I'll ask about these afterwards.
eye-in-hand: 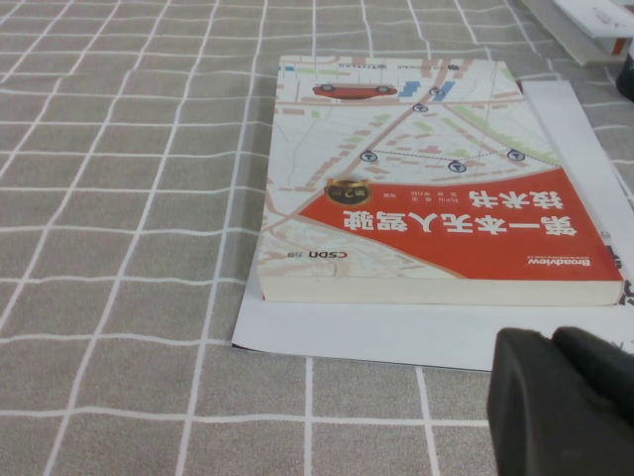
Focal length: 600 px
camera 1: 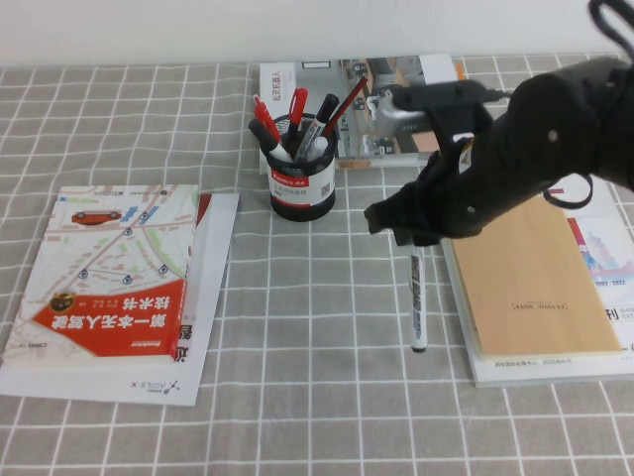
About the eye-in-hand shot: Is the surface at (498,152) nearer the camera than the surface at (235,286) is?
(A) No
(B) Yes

A

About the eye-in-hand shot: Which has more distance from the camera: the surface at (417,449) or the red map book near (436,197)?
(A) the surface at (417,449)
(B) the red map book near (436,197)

B

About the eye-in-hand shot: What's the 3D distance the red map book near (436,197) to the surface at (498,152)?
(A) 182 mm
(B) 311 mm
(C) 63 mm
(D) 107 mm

C

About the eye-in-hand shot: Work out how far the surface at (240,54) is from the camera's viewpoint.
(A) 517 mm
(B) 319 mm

A

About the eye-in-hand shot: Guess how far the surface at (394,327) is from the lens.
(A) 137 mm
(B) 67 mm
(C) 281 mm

C

